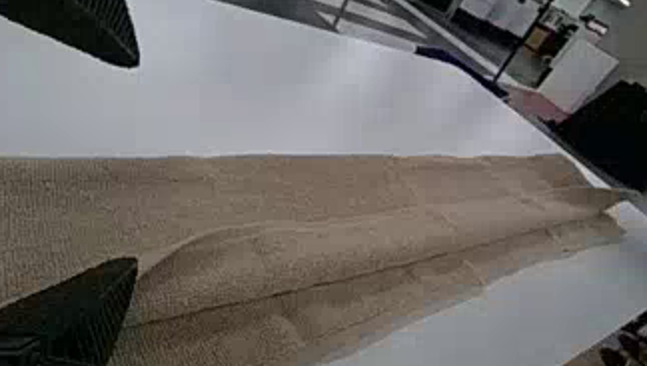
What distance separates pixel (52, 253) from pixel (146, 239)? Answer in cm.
4.7 centimeters.
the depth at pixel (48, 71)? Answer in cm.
31.7 centimeters.
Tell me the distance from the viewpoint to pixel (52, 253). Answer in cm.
20.1 centimeters.
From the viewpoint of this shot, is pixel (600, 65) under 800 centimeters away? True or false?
True.
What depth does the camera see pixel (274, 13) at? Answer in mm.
3553 millimeters.
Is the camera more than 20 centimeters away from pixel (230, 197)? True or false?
True.
